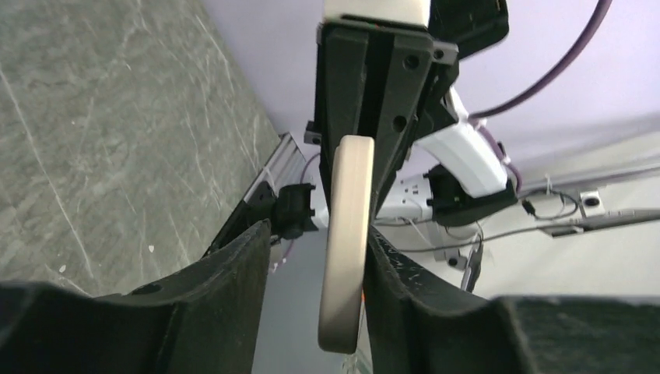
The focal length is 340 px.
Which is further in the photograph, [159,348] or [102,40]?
[102,40]

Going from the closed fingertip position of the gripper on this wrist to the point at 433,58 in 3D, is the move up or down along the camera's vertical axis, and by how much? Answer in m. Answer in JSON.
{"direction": "up", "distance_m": 0.092}

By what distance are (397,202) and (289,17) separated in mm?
443

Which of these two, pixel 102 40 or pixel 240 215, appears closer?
pixel 102 40

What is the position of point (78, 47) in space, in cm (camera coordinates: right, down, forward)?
(-32.1, -18.2, 42.5)

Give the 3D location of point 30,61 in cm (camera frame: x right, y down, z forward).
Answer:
(-33.6, -14.3, 37.4)

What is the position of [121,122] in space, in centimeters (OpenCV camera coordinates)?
(-28.4, -9.1, 45.5)

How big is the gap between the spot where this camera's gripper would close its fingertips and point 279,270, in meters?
0.576

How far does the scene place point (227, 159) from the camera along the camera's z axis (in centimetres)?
63.0

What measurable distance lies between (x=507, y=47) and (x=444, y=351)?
75.7cm

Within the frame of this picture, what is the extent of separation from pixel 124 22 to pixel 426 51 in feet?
1.670

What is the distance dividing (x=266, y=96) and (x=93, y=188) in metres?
0.471

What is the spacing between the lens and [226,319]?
86 millimetres

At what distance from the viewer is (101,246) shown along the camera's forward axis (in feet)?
1.307

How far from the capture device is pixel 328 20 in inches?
7.11

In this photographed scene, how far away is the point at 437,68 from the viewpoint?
0.197m

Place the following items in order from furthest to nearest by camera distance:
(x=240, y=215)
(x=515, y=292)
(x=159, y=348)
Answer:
(x=515, y=292) > (x=240, y=215) > (x=159, y=348)

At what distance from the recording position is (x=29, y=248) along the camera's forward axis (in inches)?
13.25

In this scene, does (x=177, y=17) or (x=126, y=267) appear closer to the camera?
(x=126, y=267)

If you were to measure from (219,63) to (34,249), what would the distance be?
1.517 feet

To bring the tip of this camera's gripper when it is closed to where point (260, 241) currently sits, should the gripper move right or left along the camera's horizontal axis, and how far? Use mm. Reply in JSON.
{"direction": "left", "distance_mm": 20}

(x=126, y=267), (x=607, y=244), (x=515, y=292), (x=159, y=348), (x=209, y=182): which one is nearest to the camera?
(x=159, y=348)

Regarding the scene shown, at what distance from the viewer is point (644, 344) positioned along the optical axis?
3.2cm

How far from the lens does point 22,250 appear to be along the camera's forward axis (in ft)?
1.087

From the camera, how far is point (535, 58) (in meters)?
0.665

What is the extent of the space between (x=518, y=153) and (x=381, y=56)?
2.477ft

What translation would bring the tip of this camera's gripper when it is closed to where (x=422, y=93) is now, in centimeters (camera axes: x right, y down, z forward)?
(6.4, -7.8, 6.1)
